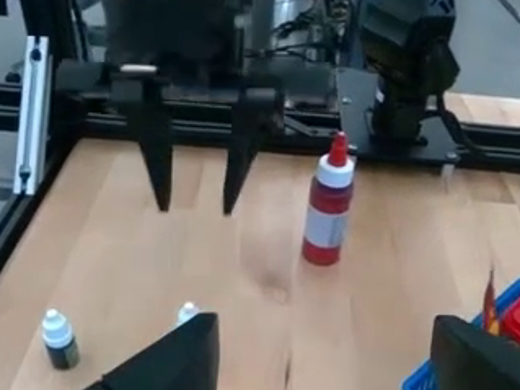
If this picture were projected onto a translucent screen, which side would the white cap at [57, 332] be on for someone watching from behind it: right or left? right
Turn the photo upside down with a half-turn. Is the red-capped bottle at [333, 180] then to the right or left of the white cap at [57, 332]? left
